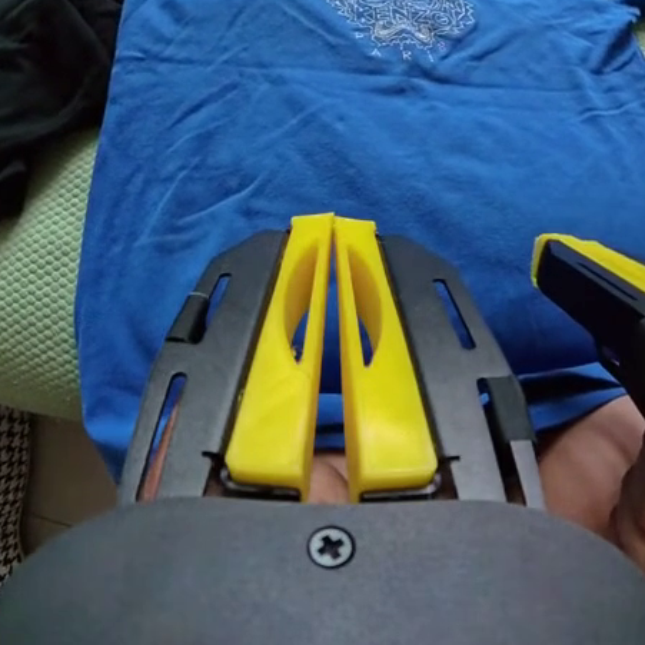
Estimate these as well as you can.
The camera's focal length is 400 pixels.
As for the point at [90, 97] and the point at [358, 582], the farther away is the point at [90, 97].
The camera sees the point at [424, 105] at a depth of 27.3 cm.
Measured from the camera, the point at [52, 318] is 27.3 cm away.
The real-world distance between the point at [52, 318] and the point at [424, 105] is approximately 33.7 cm.
